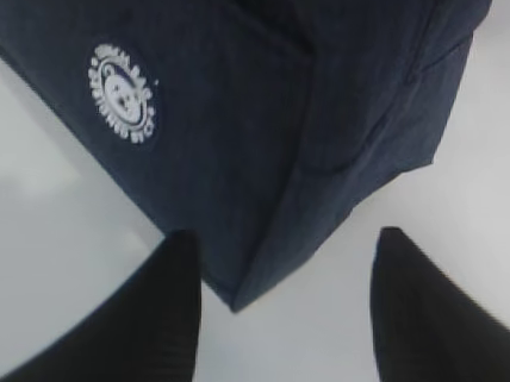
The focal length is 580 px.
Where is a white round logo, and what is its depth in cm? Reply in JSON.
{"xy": [122, 96], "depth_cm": 17.7}
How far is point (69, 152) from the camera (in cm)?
25.2
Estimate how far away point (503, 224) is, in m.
0.256
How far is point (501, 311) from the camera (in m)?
0.235
